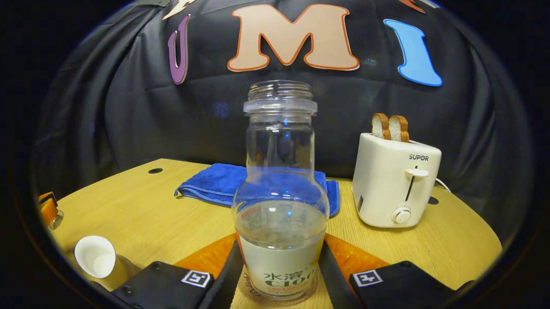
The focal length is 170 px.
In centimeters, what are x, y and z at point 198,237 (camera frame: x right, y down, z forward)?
(-12.1, 14.3, 21.0)

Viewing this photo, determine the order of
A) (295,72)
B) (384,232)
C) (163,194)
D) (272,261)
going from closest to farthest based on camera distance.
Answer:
1. (272,261)
2. (384,232)
3. (163,194)
4. (295,72)

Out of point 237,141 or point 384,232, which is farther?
point 237,141

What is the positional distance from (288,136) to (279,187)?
3.1cm

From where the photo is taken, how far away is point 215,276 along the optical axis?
0.067 metres

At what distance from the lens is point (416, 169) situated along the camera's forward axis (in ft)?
0.567

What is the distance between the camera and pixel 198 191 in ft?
1.087

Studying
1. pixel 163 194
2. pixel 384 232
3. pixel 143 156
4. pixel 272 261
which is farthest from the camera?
pixel 143 156

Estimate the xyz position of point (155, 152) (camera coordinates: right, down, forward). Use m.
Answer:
(-0.556, -0.017, 0.637)

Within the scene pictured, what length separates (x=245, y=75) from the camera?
438mm

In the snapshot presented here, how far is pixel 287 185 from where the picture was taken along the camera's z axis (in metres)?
0.088

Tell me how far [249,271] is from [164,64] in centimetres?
79.6

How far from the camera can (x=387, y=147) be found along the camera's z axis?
0.199 m

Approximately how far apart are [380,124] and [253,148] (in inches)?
11.15

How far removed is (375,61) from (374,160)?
1.119 feet

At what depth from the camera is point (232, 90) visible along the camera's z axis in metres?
0.463

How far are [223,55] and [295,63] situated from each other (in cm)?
24.0

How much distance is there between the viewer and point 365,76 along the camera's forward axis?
0.352 meters

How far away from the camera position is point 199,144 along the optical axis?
55.7 centimetres

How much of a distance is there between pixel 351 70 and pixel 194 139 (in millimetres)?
561

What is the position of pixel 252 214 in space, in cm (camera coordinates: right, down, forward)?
(-1.3, 3.8, 8.7)

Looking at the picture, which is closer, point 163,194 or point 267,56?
point 163,194

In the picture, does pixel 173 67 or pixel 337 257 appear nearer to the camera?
pixel 337 257
